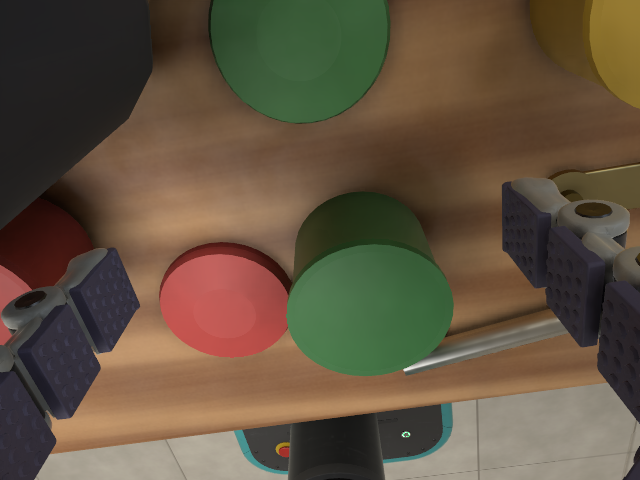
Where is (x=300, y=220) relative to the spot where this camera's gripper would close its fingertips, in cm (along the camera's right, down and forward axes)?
(-0.6, -1.1, 6.9)

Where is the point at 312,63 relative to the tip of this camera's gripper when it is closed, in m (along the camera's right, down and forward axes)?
(0.000, -0.065, 0.024)

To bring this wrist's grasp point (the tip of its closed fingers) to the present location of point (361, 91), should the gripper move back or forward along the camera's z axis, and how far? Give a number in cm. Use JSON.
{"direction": "forward", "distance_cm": 3.3}

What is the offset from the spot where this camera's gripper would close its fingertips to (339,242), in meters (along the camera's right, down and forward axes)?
(0.010, -0.001, 0.027)

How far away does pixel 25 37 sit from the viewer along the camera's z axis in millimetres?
83

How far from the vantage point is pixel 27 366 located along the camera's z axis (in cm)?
10.9

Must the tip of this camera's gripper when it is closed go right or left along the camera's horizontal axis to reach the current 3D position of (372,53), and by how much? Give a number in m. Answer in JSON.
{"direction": "right", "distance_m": 0.022}

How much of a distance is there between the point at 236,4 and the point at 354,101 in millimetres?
53

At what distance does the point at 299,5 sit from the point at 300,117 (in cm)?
3.9

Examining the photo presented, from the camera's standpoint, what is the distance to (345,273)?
0.569 ft

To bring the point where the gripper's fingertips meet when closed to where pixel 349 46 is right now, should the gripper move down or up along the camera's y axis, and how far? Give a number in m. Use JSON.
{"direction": "up", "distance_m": 0.071}

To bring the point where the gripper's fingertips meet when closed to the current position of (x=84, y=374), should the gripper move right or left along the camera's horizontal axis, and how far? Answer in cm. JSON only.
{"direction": "left", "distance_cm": 5.7}

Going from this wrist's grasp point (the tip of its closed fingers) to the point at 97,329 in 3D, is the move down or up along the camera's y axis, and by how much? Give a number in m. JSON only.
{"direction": "down", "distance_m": 0.023}

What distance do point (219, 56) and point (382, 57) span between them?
0.059 meters

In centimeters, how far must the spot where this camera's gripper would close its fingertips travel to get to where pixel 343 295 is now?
3.6

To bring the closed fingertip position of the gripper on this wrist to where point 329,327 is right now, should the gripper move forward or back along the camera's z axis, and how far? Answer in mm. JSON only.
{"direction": "forward", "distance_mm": 36}

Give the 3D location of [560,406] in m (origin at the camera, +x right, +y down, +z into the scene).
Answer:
(0.674, 0.467, 1.360)

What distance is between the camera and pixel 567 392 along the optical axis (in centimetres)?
133.2

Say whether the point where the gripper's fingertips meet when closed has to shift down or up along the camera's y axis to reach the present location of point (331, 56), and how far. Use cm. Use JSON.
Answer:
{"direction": "up", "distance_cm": 6.7}

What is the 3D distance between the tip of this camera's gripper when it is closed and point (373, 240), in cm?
3.0
